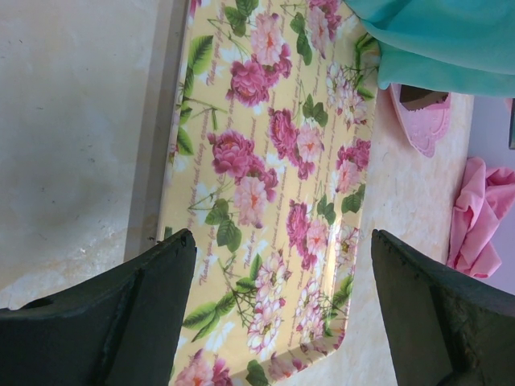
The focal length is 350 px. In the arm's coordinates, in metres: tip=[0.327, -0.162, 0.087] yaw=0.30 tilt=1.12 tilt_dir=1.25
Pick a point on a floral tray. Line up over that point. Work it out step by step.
Floral tray: pixel (270, 134)
Going straight down, the gripper lands at: (186, 223)
Gap right in the picture ~ 0.066 m
Gap up in the picture ~ 0.055 m
Picture right, in the arm's axes = (cos(yaw), sin(yaw)) = (cos(0.30), sin(0.30)) = (0.955, 0.296)
Picture up, in the arm's axes = (-sin(yaw), cos(yaw)) = (-0.296, 0.955)
Move = gap right * picture right + gap up * picture up = 0.066 * (0.955, 0.296) + 0.055 * (-0.296, 0.955) = (0.047, 0.072) m
Goal = tip + move = (0.327, -0.162) + (0.047, 0.072) = (0.374, -0.090) m
Length of the move = sqrt(0.047**2 + 0.072**2) = 0.086 m
Already lined up (within 0.02 m)? 0.086 >= 0.02, so no
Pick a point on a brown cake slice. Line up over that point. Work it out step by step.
Brown cake slice: pixel (418, 98)
Going straight down, the gripper lands at: (186, 223)
Gap right in the picture ~ 0.298 m
Gap up in the picture ~ 0.117 m
Picture right, in the arm's axes = (cos(yaw), sin(yaw)) = (cos(0.30), sin(0.30)) = (0.955, 0.296)
Picture up, in the arm's axes = (-sin(yaw), cos(yaw)) = (-0.296, 0.955)
Move = gap right * picture right + gap up * picture up = 0.298 * (0.955, 0.296) + 0.117 * (-0.296, 0.955) = (0.250, 0.200) m
Goal = tip + move = (0.327, -0.162) + (0.250, 0.200) = (0.577, 0.038) m
Length of the move = sqrt(0.250**2 + 0.200**2) = 0.320 m
Already lined up (within 0.02 m)? 0.320 >= 0.02, so no
